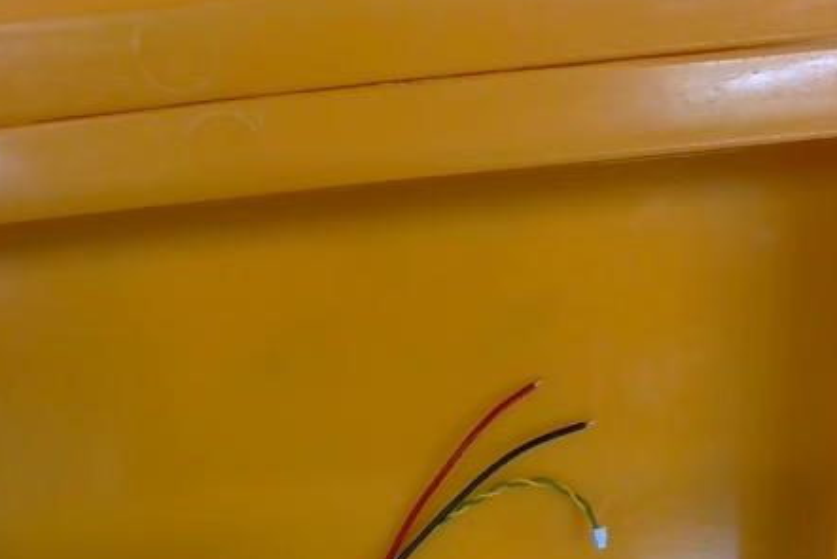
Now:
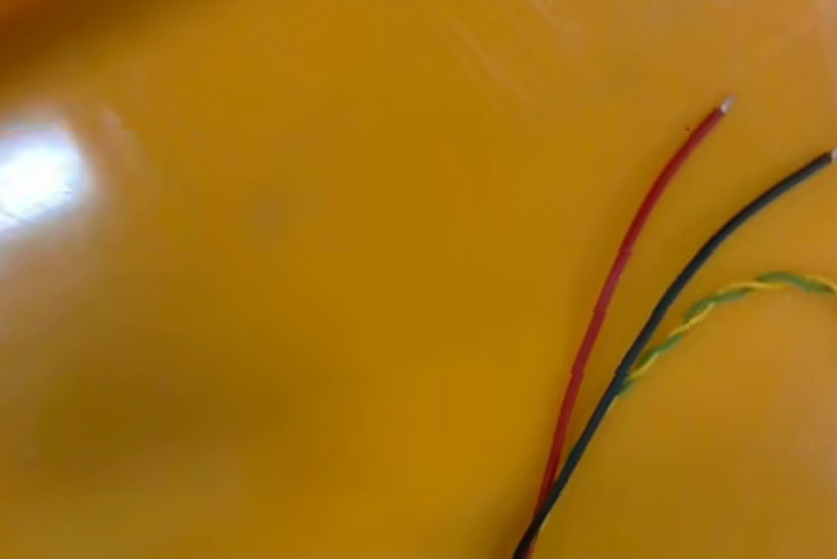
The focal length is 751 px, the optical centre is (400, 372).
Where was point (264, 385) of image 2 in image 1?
[226, 467]
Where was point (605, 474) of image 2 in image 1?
out of view
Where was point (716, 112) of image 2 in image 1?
[532, 385]
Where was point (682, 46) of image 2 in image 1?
[521, 348]
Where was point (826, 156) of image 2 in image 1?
[582, 424]
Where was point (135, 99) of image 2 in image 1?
[201, 283]
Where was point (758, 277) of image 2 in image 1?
[532, 478]
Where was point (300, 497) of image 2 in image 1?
[226, 540]
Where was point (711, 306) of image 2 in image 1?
[504, 488]
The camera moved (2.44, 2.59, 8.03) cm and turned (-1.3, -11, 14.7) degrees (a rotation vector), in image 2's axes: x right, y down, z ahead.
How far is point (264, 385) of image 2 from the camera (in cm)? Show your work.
Match in image 1: (226, 467)
Lens distortion: small
Without the rotation = (226, 467) rotated by (1.3, 11, -14.7) degrees = (399, 470)
Disparity in x = 399 - 264 = 135 px
Pixels from centre = 399 - 400 = -1 px
Depth = (focal length × move right - pixels from centre × move ahead) / disparity = (751 × 2.44 - (-1) × 8.03) / 135 = (1832.44 - (-8.03)) / 135 = 1840.47 / 135 = 13.6 cm
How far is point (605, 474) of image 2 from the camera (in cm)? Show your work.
Match in image 1: out of view, so can't triangulate
Depth ≈ 14.0 cm
